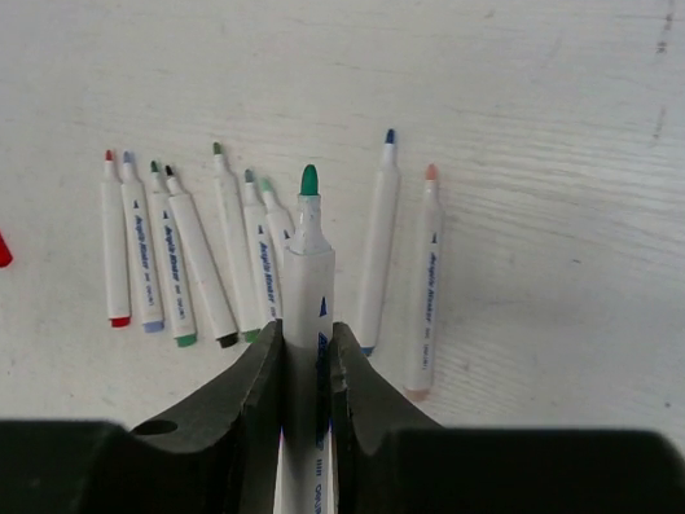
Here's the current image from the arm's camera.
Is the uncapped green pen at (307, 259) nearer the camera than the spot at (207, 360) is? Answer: yes
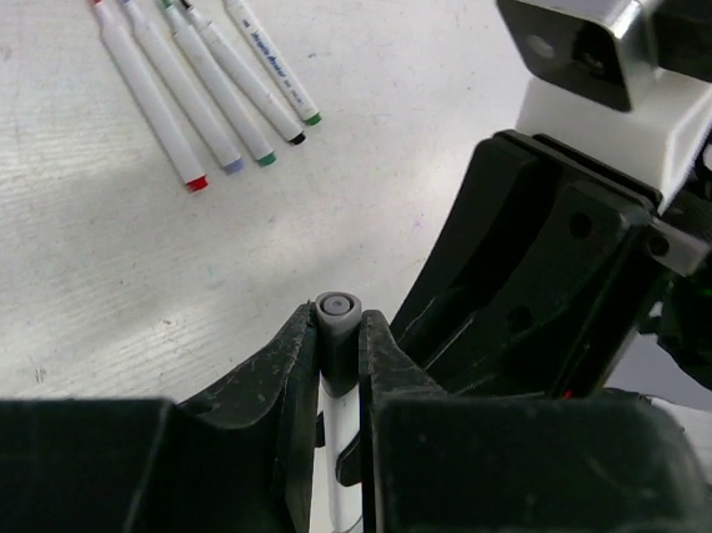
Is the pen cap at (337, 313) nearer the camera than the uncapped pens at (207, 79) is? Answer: yes
